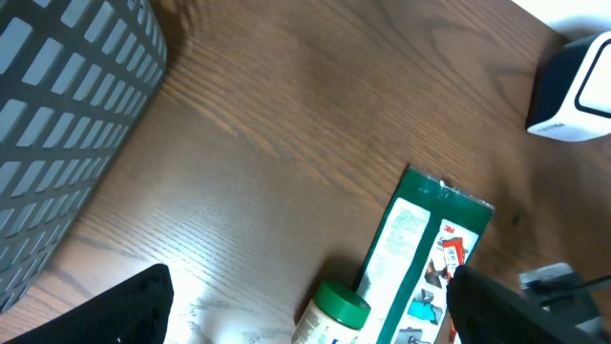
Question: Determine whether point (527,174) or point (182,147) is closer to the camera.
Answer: point (182,147)

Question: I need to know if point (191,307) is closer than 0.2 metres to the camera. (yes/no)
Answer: No

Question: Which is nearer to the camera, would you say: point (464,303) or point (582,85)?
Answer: point (464,303)

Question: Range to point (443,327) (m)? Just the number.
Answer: 0.420

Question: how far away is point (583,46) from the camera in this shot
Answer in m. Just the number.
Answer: 0.365

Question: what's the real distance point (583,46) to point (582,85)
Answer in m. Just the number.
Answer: 0.046

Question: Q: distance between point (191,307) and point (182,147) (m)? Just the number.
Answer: 0.194

